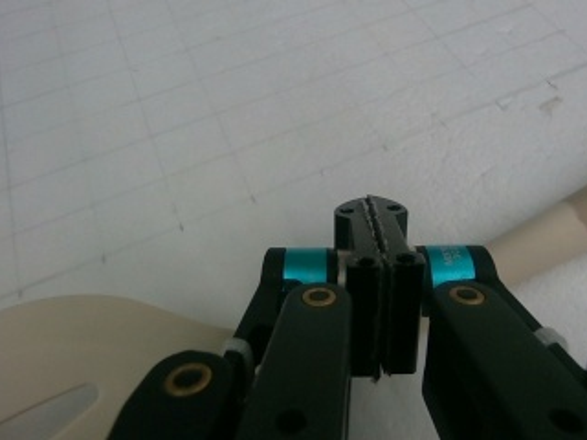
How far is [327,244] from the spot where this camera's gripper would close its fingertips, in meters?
0.011

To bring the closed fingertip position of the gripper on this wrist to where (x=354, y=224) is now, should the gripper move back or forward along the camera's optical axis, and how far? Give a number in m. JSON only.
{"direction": "back", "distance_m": 0.025}

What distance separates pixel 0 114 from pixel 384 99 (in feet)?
0.466

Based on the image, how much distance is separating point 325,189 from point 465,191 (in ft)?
0.146

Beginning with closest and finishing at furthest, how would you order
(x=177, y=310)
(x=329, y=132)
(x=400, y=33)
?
(x=177, y=310), (x=329, y=132), (x=400, y=33)

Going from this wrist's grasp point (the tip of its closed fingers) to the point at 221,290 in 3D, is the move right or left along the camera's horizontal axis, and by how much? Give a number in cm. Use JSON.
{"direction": "left", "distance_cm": 3.8}

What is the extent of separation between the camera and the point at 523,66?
147 mm

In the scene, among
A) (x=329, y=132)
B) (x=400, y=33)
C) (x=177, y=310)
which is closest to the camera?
(x=177, y=310)

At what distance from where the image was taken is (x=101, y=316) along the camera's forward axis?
98 mm

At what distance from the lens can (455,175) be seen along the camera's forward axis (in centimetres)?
12.6

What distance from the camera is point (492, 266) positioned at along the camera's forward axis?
0.239 ft

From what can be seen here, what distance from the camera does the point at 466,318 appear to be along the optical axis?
5.9 cm

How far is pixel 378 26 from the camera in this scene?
0.164 metres

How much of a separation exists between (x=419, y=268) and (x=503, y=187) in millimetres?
70

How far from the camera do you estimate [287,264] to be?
0.260ft

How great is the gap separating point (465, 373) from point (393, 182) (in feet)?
0.264

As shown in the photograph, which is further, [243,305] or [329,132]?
[329,132]

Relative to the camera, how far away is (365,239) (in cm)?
8.1

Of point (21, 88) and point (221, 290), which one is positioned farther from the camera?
point (21, 88)

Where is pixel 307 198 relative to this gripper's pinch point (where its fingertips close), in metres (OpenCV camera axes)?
(-0.014, -0.013, 0.015)

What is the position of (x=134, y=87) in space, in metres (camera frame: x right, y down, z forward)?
(-0.060, -0.051, 0.158)

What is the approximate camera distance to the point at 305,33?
16.5 centimetres

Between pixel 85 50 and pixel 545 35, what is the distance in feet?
0.620

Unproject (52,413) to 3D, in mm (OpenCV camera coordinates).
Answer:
(-55, 44, 96)

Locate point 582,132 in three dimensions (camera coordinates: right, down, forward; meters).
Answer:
(0.100, -0.030, 0.130)

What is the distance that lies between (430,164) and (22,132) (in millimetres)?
144
